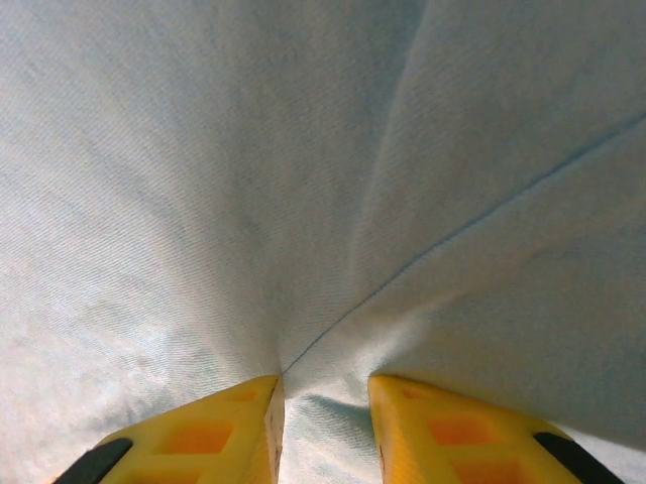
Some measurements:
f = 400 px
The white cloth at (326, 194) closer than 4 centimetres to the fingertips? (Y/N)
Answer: N
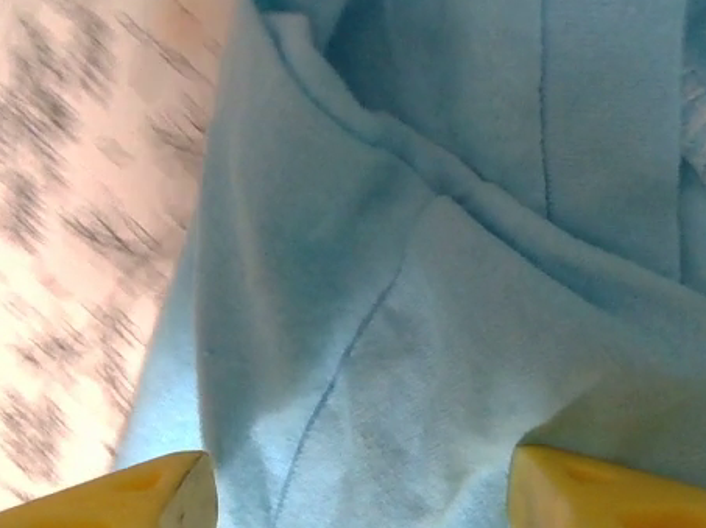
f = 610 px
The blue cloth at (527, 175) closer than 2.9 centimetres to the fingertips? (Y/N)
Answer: N
